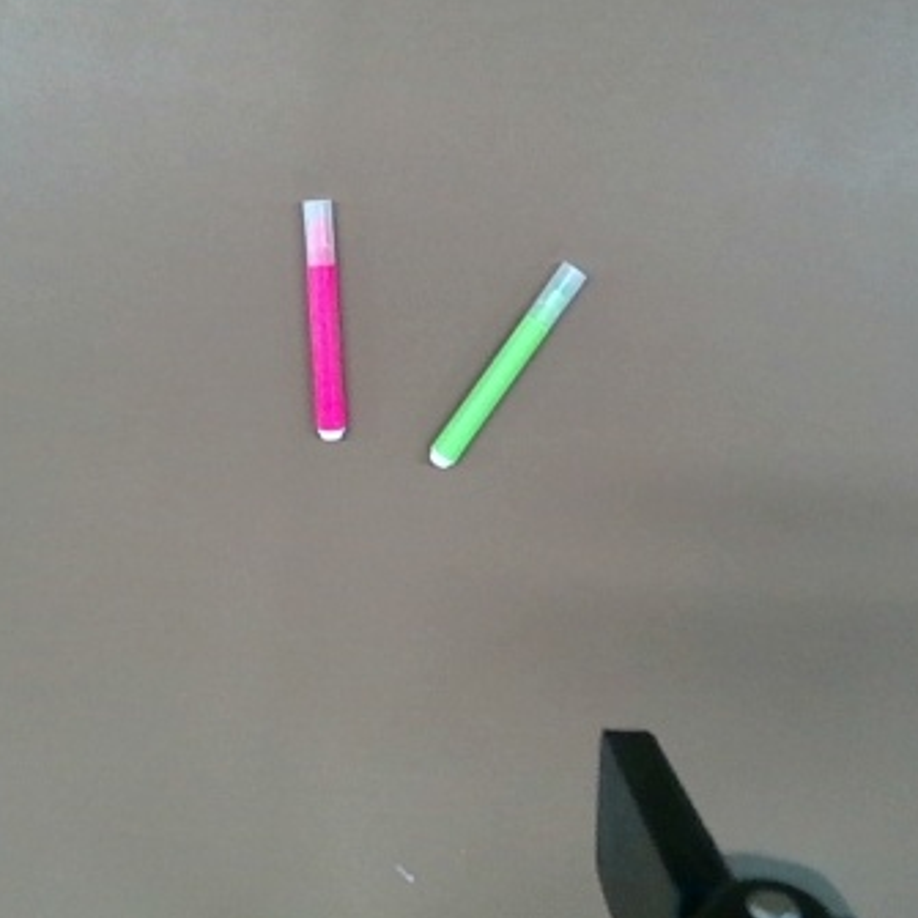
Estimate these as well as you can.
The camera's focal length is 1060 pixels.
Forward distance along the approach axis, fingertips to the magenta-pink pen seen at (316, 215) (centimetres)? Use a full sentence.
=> In the gripper's forward direction, the gap from the tips to the magenta-pink pen seen at (316, 215) measures 42.9 centimetres.
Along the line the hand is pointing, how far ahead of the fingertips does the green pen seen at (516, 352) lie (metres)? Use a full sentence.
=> The along-axis distance from the fingertips to the green pen seen at (516, 352) works out to 0.424 metres.
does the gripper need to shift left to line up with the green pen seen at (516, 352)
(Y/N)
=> N.
